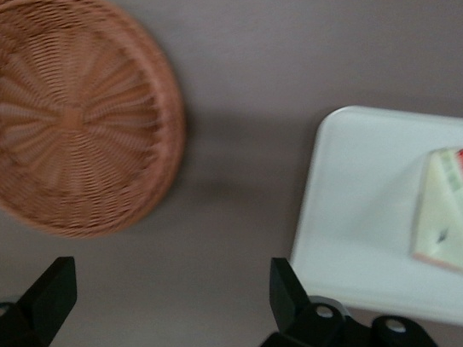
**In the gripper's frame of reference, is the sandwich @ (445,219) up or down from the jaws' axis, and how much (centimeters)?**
Down by 6.4 cm.

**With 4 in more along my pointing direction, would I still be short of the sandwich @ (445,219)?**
Yes.

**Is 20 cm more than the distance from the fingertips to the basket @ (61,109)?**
No.

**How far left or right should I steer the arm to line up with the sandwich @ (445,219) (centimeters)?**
Right by 31.3 cm.

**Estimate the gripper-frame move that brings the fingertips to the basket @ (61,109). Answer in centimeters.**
Left by 16.5 cm, up by 6.8 cm and forward by 27.7 cm.

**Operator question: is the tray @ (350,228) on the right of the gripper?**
Yes.

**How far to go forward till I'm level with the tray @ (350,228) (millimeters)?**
Around 253 mm.

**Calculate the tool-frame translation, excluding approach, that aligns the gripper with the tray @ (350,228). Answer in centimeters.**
Right by 20.9 cm and down by 8.4 cm.

